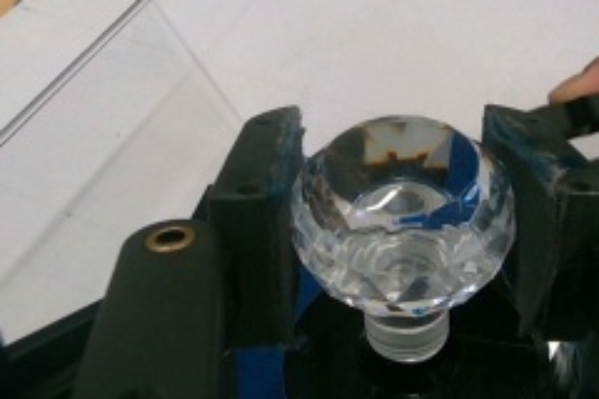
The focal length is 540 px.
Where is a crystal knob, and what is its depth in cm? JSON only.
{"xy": [403, 203], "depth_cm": 9.3}
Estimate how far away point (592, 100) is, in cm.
14.5
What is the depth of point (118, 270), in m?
0.070
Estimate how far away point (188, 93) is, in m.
0.248
